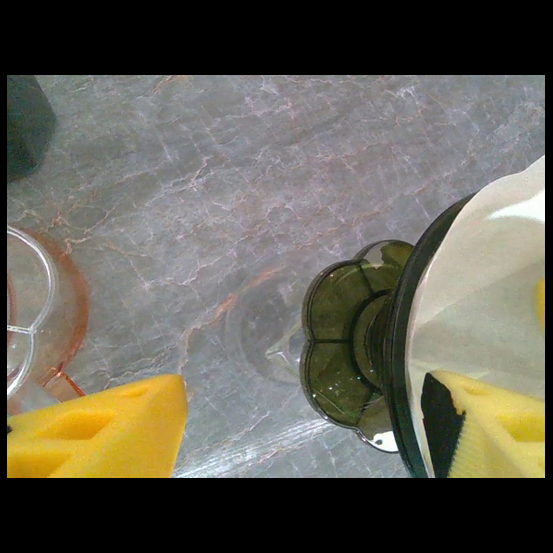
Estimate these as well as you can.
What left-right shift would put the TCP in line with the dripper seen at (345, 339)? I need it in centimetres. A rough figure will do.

right: 2 centimeters

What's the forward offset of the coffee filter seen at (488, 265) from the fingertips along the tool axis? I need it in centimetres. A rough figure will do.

4 centimeters

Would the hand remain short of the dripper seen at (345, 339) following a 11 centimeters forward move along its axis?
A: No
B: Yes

A

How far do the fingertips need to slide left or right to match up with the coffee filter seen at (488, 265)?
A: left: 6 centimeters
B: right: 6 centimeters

B

